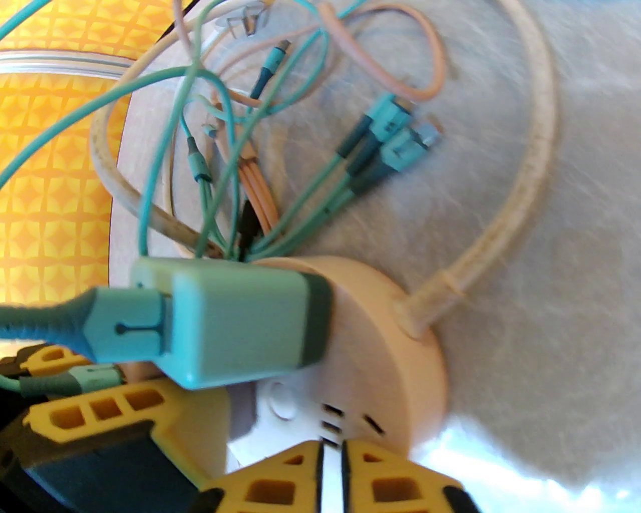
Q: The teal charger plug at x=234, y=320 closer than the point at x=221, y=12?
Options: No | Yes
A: Yes
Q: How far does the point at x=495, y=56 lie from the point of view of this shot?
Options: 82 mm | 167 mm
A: 82 mm
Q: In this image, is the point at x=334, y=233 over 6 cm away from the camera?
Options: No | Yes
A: Yes
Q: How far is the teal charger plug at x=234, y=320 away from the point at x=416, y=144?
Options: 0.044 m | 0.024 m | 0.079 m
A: 0.079 m
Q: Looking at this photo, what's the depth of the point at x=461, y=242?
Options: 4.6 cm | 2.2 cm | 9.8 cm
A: 9.8 cm
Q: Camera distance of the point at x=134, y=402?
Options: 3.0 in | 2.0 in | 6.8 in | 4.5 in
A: 3.0 in
